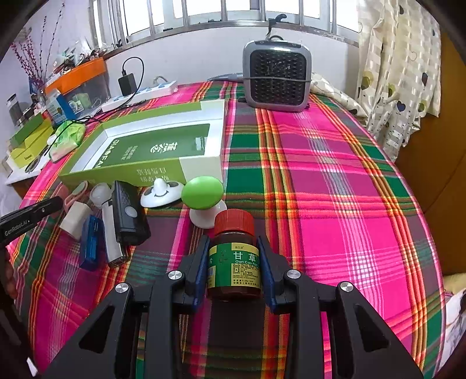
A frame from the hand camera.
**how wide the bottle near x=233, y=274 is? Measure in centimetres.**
2.8 centimetres

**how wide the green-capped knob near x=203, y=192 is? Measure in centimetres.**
3.3 centimetres

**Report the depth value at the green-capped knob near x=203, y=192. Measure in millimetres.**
134 millimetres

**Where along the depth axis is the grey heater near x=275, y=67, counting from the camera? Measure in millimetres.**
228 millimetres

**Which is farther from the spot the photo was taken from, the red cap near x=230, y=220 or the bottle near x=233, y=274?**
the red cap

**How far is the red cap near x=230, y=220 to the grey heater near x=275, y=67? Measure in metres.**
0.260 metres

